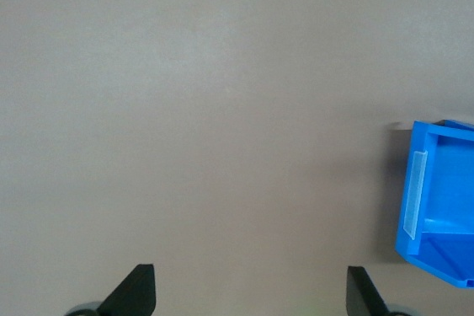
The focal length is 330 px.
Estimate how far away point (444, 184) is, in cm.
58.6
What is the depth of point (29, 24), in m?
0.55
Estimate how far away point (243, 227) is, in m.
0.62
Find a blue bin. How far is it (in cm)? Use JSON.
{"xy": [468, 225], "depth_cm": 60.4}
